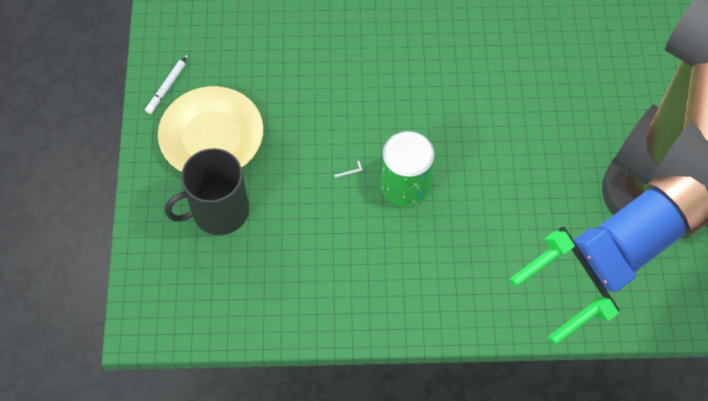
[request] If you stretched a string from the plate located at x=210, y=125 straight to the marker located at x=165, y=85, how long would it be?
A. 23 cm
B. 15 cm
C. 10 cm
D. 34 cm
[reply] C
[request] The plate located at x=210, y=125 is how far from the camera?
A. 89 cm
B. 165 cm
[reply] B
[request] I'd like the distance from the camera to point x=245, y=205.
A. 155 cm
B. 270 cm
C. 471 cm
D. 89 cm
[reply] A
